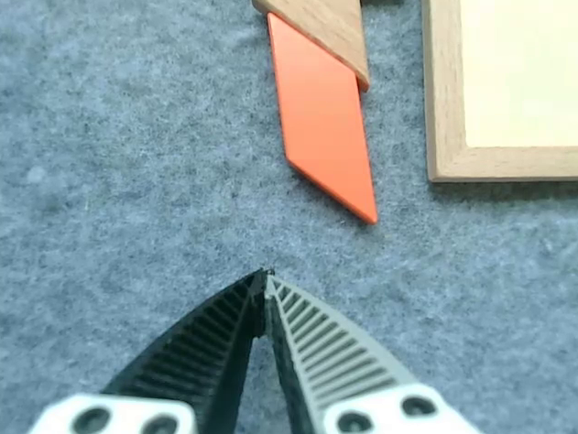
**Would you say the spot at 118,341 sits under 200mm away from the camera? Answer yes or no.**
Yes.

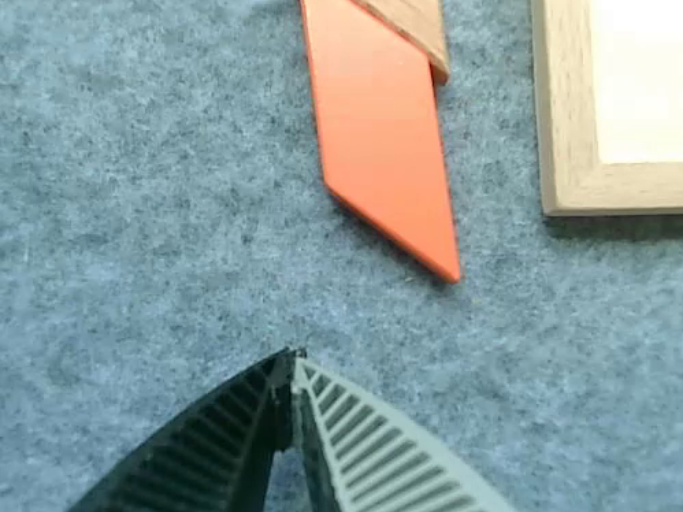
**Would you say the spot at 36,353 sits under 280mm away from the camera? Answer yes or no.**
Yes.

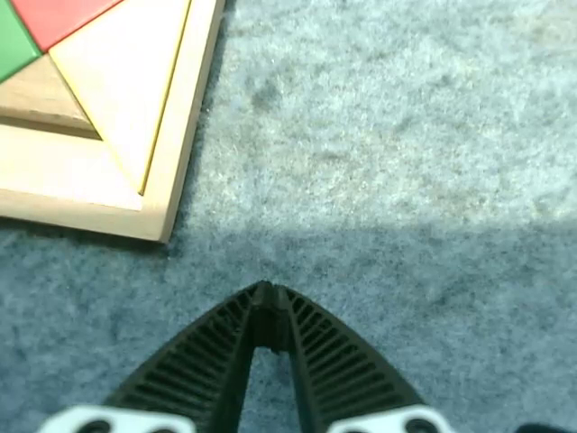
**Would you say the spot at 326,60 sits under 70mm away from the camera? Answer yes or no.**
No.

